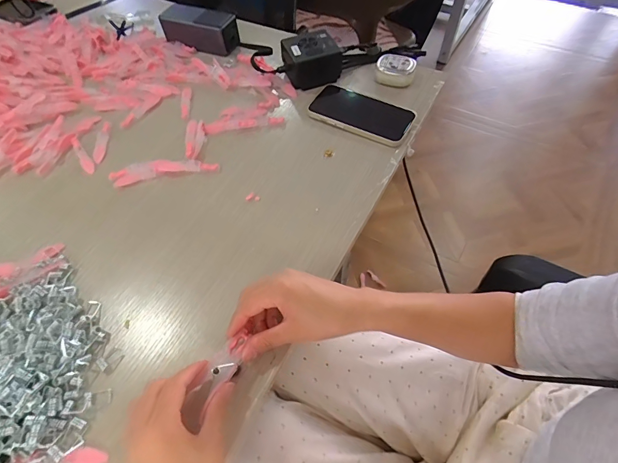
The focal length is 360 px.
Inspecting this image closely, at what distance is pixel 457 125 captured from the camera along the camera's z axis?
1.575 m

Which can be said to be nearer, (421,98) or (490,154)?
(421,98)

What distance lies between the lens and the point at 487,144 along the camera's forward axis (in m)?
1.521

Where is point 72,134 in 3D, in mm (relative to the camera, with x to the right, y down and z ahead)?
(-334, -138, 507)

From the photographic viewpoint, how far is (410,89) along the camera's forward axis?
54.1 centimetres

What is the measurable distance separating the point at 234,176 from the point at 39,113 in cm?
31.8

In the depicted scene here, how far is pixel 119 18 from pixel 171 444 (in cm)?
78.1

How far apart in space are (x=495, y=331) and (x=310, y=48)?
43.9 centimetres

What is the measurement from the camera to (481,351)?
1.179 feet

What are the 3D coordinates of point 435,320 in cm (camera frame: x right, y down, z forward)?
(11.8, 8.3, 33.5)

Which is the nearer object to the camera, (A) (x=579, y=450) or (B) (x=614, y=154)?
(A) (x=579, y=450)

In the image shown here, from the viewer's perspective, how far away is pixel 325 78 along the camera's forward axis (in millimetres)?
544

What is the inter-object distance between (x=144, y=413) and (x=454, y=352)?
288 millimetres

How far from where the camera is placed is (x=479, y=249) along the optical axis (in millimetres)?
1250

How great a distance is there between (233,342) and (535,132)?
1.715 meters

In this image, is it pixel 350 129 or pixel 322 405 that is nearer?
pixel 322 405

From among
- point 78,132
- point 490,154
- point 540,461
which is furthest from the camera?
point 490,154

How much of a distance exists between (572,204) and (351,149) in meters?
1.309

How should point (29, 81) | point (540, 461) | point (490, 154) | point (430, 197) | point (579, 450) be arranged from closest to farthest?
point (579, 450)
point (540, 461)
point (29, 81)
point (430, 197)
point (490, 154)

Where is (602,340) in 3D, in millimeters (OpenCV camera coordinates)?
(218, 81, 267)

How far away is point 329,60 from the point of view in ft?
1.711

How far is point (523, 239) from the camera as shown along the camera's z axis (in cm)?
128.5

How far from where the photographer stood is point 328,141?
0.490m
